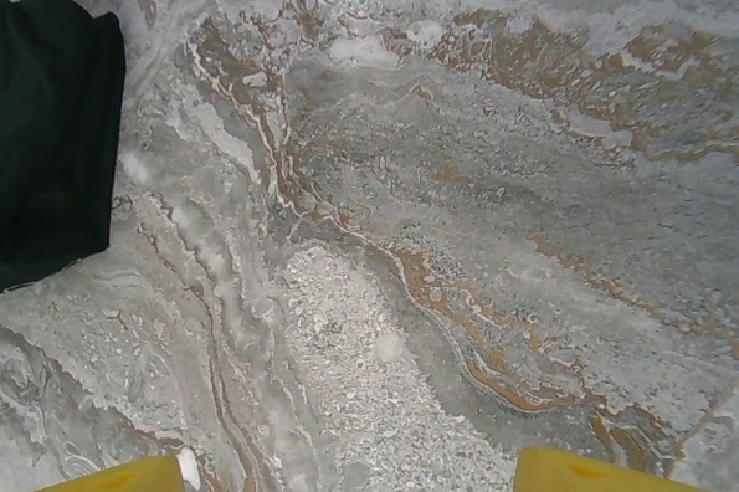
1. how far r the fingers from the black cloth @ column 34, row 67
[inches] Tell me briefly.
The black cloth @ column 34, row 67 lies roughly 12.2 inches from the fingertips.
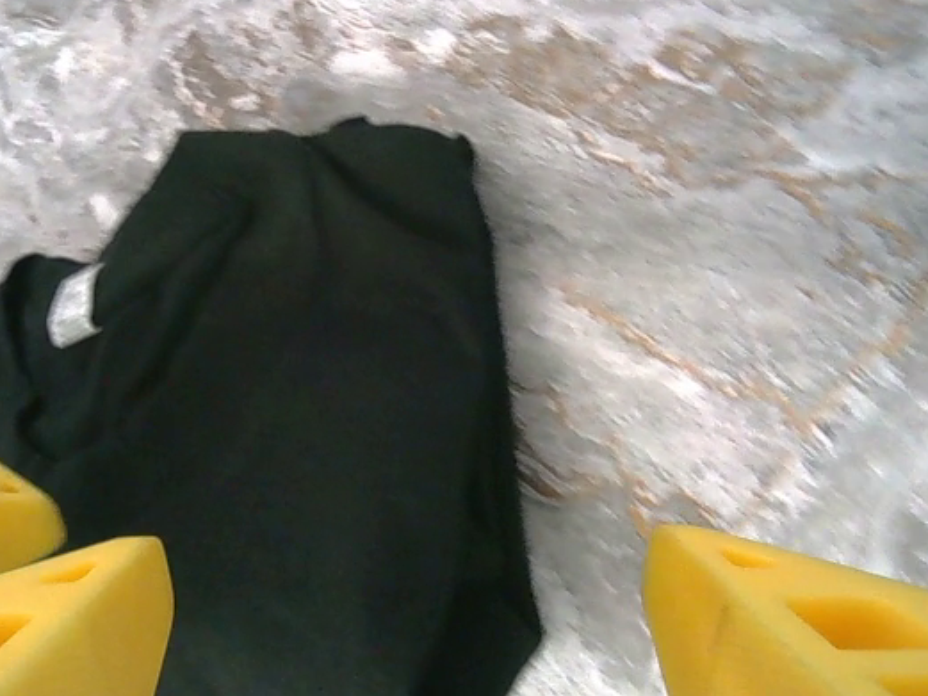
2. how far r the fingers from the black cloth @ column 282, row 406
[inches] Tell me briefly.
The black cloth @ column 282, row 406 lies roughly 5.1 inches from the fingertips.
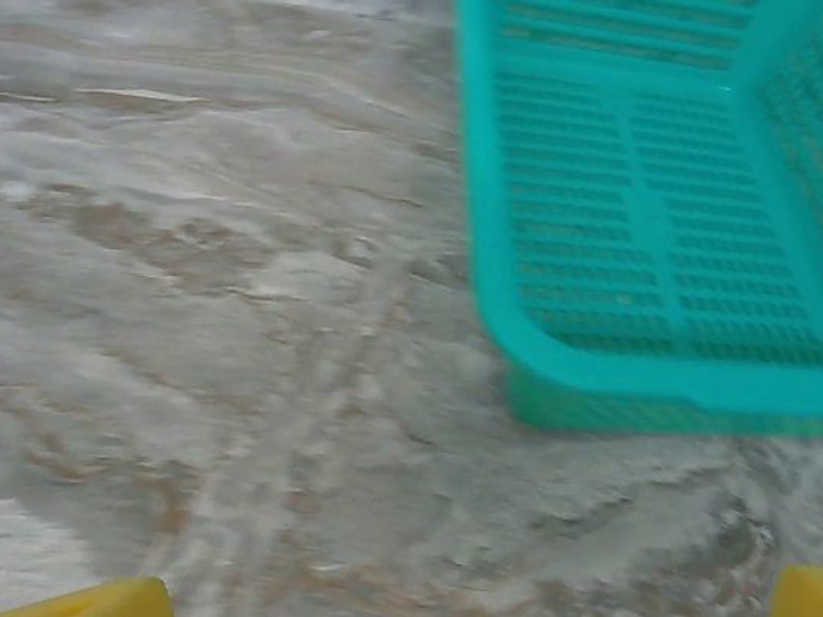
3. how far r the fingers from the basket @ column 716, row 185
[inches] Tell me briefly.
The basket @ column 716, row 185 lies roughly 14.7 inches from the fingertips.
